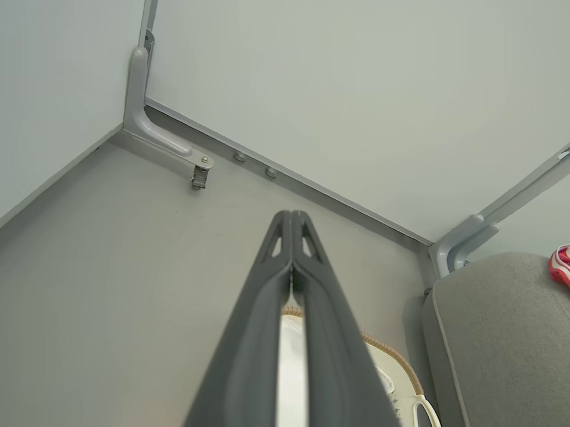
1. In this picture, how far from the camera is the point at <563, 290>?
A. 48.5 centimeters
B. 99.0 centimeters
A
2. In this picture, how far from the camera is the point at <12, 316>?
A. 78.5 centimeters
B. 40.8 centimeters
B
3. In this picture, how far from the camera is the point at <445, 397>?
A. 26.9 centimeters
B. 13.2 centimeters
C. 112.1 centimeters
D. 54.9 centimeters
D
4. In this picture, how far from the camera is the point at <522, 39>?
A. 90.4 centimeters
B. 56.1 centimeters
B
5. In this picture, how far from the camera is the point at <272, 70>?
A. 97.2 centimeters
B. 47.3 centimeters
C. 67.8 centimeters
C
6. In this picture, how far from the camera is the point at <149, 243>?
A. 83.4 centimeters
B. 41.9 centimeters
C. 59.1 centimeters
C
